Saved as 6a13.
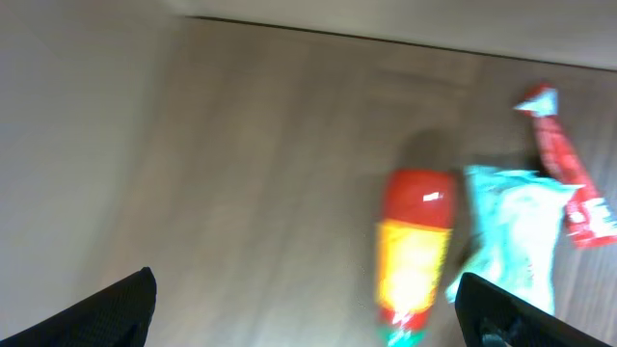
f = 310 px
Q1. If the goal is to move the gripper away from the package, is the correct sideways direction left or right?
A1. left

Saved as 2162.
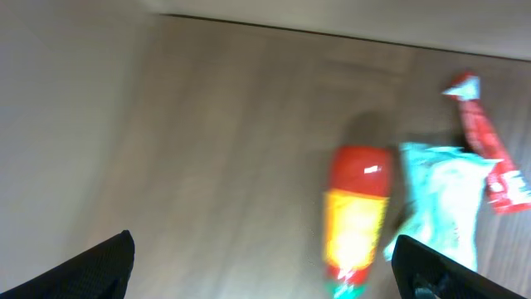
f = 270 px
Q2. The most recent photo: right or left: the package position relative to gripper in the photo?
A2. right

